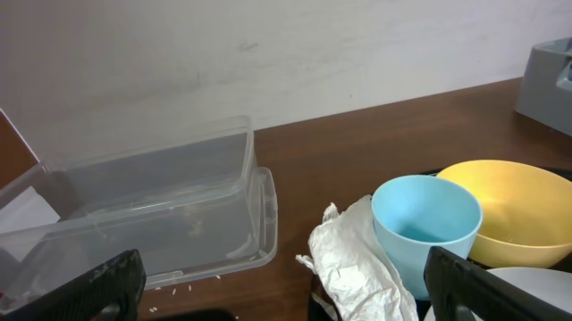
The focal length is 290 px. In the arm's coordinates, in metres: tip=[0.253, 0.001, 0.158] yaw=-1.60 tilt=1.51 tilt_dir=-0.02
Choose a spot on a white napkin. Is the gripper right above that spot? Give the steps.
White napkin: at (354, 268)
Going straight down, the gripper lands: below the picture
Gap right in the picture ≈ 0.033 m
Gap up in the picture ≈ 0.094 m
Picture right, in the arm's axes = (cos(yaw), sin(yaw)) = (cos(-1.60), sin(-1.60)) = (-0.029, -1.000)
Picture up, in the arm's axes = (-sin(yaw), cos(yaw)) = (1.000, -0.029)
Move = gap right · picture right + gap up · picture up = 0.033 · (-0.029, -1.000) + 0.094 · (1.000, -0.029) = (0.093, -0.036) m
Goal = tip + move = (0.253, 0.001) + (0.093, -0.036) = (0.346, -0.035) m
Length of the move = √(0.093² + (-0.036)²) = 0.100 m
Lined up (within 0.02 m)? 0.100 ≥ 0.02, so no
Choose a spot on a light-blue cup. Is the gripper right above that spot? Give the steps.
Light-blue cup: at (427, 210)
Going straight down, the gripper lands: below the picture
Gap right in the picture ≈ 0.108 m
Gap up in the picture ≈ 0.138 m
Picture right, in the arm's axes = (cos(yaw), sin(yaw)) = (cos(-1.60), sin(-1.60)) = (-0.029, -1.000)
Picture up, in the arm's axes = (-sin(yaw), cos(yaw)) = (1.000, -0.029)
Move = gap right · picture right + gap up · picture up = 0.108 · (-0.029, -1.000) + 0.138 · (1.000, -0.029) = (0.135, -0.112) m
Goal = tip + move = (0.253, 0.001) + (0.135, -0.112) = (0.388, -0.111) m
Length of the move = √(0.135² + (-0.112)²) = 0.175 m
Lined up (within 0.02 m)? 0.175 ≥ 0.02, so no
